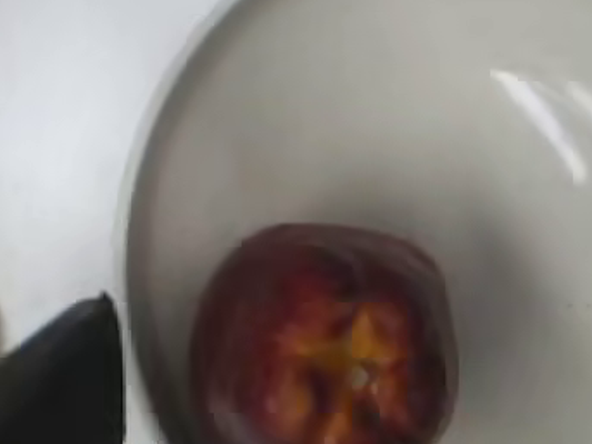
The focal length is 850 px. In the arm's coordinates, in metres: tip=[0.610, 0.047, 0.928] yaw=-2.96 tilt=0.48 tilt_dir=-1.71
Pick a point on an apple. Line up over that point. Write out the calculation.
Apple: at (323, 341)
Going straight down, the gripper lands at: (310, 303)
Error right in the image ≈ 0.002 m
Error up in the image ≈ -0.009 m
Image right, in the arm's axes = (cos(yaw), sin(yaw)) = (cos(-2.96), sin(-2.96)) = (-0.984, -0.181)
Image up, in the arm's axes = (-sin(yaw), cos(yaw)) = (0.181, -0.984)
Move = error right × image right + error up × image up = 0.002 × (-0.984, -0.181) + (-0.009) × (0.181, -0.984) = (-0.004, 0.008) m
Goal = tip + move = (0.610, 0.047) + (-0.004, 0.008) = (0.606, 0.055) m
Length of the move = √((-0.004)² + 0.008²) = 0.009 m
Already lined up (within 0.02 m)? 0.009 < 0.02, so yes
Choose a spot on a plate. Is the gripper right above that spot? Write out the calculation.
Plate: at (484, 82)
Going straight down, the gripper lands at: (310, 303)
Error right in the image ≈ 0.062 m
Error up in the image ≈ 0.062 m
Image right, in the arm's axes = (cos(yaw), sin(yaw)) = (cos(-2.96), sin(-2.96)) = (-0.984, -0.181)
Image up, in the arm's axes = (-sin(yaw), cos(yaw)) = (0.181, -0.984)
Move = error right × image right + error up × image up = 0.062 × (-0.984, -0.181) + 0.062 × (0.181, -0.984) = (-0.050, -0.072) m
Goal = tip + move = (0.610, 0.047) + (-0.050, -0.072) = (0.560, -0.025) m
Length of the move = √((-0.050)² + (-0.072)²) = 0.088 m
Lined up (within 0.02 m)? 0.088 ≥ 0.02, so no
